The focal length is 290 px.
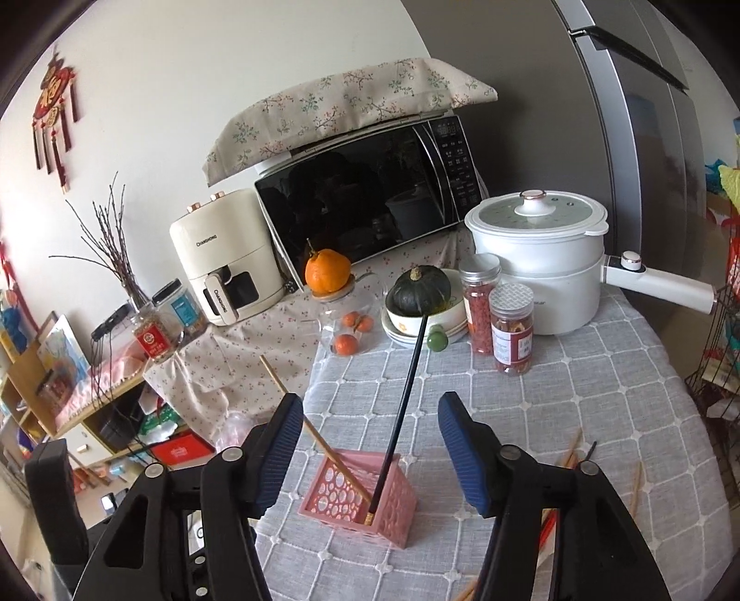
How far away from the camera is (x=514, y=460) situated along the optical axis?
71 millimetres

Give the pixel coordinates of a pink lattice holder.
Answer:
(359, 497)

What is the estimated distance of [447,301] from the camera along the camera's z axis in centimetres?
45.0

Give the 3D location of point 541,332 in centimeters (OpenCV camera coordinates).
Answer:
(25.8, 1.1, 38.0)

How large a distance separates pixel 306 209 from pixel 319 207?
0.024 m

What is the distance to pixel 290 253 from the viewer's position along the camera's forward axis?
536 millimetres

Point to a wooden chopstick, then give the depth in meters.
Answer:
[329, 451], 0.250 meters

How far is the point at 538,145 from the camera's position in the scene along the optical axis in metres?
0.485

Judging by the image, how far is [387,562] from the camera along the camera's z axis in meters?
0.219

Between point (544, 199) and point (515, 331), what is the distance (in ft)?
0.701

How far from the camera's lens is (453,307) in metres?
0.414

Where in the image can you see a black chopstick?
[403, 407]

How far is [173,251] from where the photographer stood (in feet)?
2.367

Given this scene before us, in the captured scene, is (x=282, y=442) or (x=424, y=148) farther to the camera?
(x=424, y=148)

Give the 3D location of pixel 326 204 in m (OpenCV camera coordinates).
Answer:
(-0.088, -0.233, 0.511)

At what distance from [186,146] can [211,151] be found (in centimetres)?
42.4

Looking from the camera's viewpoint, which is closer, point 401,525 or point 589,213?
point 401,525

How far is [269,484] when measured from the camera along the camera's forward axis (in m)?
0.069

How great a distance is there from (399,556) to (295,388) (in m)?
0.523
